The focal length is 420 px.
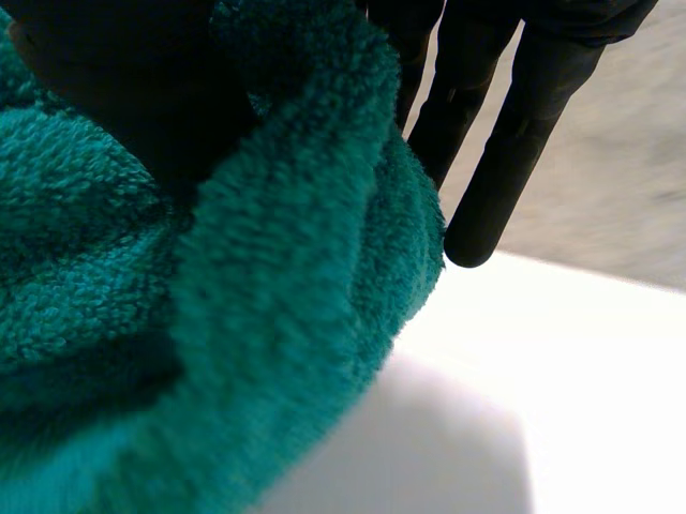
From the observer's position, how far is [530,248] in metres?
0.554

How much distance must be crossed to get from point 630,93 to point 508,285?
0.936ft

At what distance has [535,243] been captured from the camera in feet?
1.805

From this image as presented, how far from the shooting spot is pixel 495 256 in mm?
522

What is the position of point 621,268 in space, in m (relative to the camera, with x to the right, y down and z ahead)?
(0.350, 0.018, 0.519)

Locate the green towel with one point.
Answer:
[269, 322]

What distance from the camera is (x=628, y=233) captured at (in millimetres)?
509

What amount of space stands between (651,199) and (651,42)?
17.5cm

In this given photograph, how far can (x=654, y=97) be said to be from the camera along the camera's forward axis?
47.2 cm

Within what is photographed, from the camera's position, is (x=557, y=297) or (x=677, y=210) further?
(x=677, y=210)

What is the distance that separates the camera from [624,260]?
51.6cm

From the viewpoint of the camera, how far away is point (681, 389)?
29.4 centimetres

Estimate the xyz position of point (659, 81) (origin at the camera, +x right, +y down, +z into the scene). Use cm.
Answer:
(35.8, -19.2, 46.7)

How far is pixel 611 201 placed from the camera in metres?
0.509

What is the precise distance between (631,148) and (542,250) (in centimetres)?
15.3

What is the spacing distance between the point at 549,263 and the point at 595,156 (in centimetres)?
14.0
